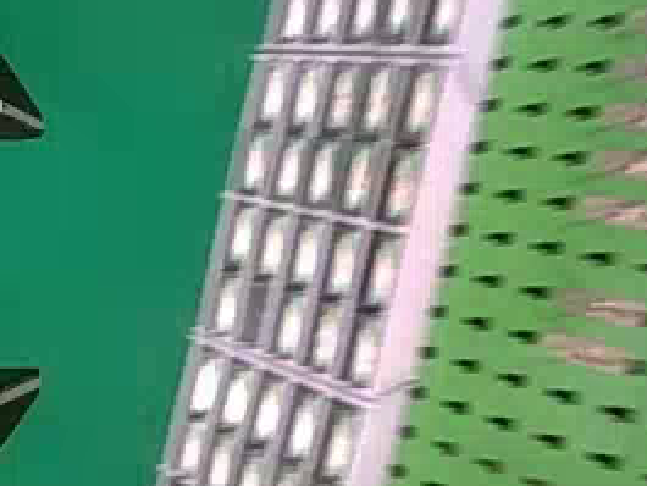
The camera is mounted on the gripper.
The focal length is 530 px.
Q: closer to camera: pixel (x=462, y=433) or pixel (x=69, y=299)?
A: Looks like pixel (x=69, y=299).
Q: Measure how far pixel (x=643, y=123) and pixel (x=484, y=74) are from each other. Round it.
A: ~17 cm
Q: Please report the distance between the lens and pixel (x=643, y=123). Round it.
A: Pixel (x=643, y=123) sits about 57 cm away.
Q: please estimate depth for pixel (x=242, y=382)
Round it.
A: Depth: 56 cm.
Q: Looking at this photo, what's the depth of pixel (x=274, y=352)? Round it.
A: Roughly 55 cm from the viewpoint.
